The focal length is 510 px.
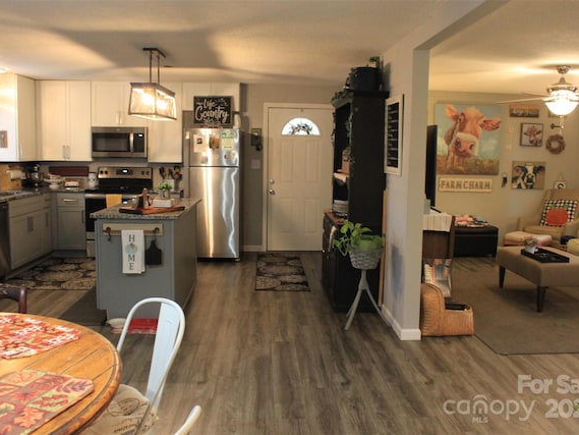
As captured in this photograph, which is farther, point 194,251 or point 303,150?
point 303,150

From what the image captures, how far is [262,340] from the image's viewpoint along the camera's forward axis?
3955 mm

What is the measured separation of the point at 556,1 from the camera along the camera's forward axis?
10.2 ft

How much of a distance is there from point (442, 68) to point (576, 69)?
1386 mm

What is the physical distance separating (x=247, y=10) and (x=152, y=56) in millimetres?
1888

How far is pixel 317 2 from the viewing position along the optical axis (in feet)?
10.5

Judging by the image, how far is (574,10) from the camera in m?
3.29

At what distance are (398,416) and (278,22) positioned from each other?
2.73 metres

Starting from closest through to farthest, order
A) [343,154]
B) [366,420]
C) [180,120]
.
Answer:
[366,420]
[343,154]
[180,120]

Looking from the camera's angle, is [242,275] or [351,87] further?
[242,275]

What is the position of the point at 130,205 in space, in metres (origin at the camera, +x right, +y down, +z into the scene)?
(-1.32, -0.10, 4.27)

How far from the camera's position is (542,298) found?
470cm

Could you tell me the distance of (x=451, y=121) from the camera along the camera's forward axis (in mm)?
7360

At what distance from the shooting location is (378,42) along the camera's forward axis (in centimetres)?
420

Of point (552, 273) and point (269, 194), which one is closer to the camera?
point (552, 273)

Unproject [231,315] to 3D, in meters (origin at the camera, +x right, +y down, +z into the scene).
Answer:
(-0.51, 0.87, 4.54)

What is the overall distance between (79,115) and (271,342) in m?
4.53

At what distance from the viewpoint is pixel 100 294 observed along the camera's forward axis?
4.17 m

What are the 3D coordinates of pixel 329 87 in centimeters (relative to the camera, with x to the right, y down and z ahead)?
(55, -180, 707)

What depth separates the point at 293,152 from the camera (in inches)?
284

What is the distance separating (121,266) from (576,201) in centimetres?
630

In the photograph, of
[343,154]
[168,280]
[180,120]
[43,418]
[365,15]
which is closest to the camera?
[43,418]

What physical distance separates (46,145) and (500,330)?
235 inches
